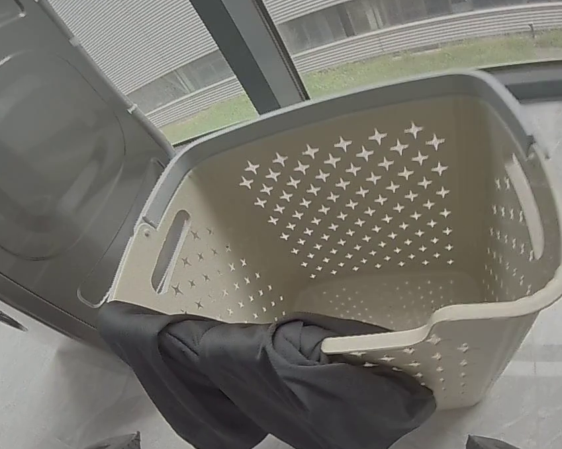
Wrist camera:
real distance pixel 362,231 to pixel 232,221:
19 cm.
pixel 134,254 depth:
35 cm.
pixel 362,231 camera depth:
50 cm.
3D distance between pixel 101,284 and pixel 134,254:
21 cm.
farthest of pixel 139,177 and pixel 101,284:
Pixel 139,177.
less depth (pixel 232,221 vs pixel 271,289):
Pixel 232,221.
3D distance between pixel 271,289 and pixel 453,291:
30 cm.
